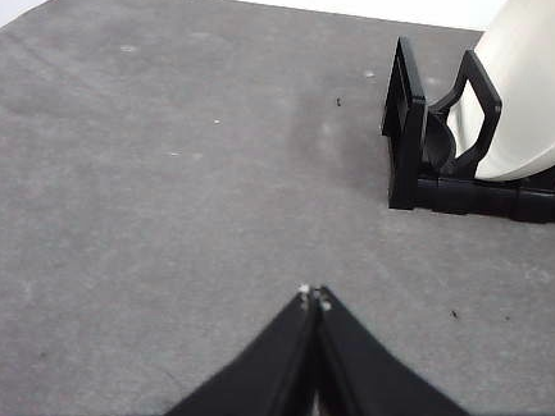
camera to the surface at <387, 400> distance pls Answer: Approx. 82 millimetres.
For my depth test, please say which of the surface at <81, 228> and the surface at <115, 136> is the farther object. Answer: The surface at <115, 136>.
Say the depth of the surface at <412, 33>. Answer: Approx. 691 millimetres.
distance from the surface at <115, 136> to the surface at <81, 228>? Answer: Approx. 112 millimetres.
